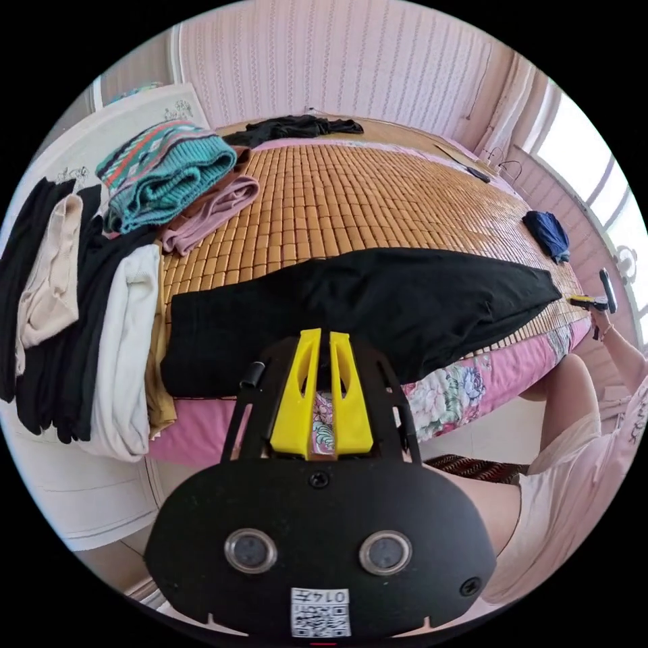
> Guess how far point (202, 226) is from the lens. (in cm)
35.7 centimetres
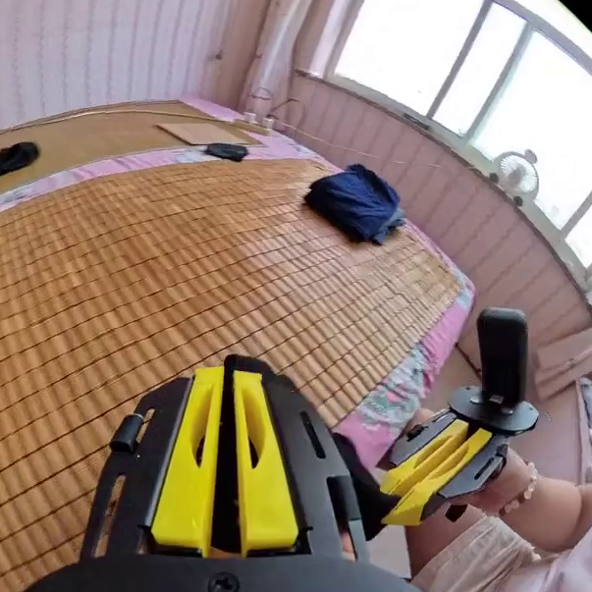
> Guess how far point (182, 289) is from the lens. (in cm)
53.2 centimetres
